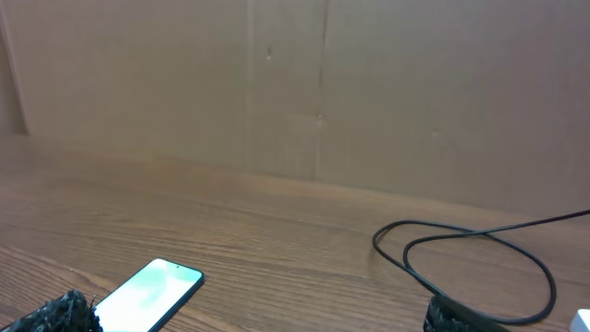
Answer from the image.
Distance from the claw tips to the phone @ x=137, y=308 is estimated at 11.4 inches.
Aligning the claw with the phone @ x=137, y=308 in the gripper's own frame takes 5.0 inches to the left and 7.1 inches down.
